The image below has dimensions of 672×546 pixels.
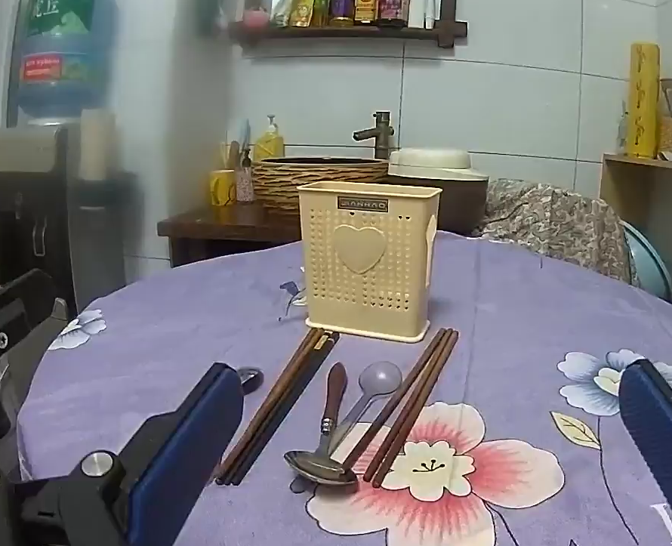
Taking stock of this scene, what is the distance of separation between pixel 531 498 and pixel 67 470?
0.310 metres

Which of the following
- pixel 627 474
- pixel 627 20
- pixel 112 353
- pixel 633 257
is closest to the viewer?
pixel 627 474

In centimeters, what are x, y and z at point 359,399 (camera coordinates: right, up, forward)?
(1.7, -10.6, 37.8)

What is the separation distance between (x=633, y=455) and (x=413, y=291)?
264 mm

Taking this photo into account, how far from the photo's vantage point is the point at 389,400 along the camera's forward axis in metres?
0.369

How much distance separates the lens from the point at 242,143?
1.491 metres

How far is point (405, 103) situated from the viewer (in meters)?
1.400

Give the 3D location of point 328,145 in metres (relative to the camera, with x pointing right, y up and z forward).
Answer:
(-0.033, 0.413, 1.479)

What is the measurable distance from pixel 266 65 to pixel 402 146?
543mm

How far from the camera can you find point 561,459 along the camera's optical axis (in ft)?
0.909

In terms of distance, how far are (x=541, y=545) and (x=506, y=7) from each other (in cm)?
151.5

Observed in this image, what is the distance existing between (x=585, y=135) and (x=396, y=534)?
146.6 centimetres

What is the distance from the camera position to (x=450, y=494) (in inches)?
10.33

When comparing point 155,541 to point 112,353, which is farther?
point 112,353

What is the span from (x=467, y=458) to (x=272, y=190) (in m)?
0.932

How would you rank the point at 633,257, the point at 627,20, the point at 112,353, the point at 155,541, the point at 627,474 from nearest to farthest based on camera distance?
the point at 155,541, the point at 627,474, the point at 112,353, the point at 633,257, the point at 627,20

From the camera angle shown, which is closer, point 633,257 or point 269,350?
point 269,350

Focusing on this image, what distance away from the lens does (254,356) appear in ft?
1.474

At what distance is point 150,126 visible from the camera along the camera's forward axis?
1145 mm

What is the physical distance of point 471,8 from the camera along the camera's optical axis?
1.274 m

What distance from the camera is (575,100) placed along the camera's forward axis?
4.241 ft

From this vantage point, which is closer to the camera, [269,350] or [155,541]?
[155,541]

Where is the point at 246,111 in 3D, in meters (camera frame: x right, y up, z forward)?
(-0.319, 0.535, 1.493)
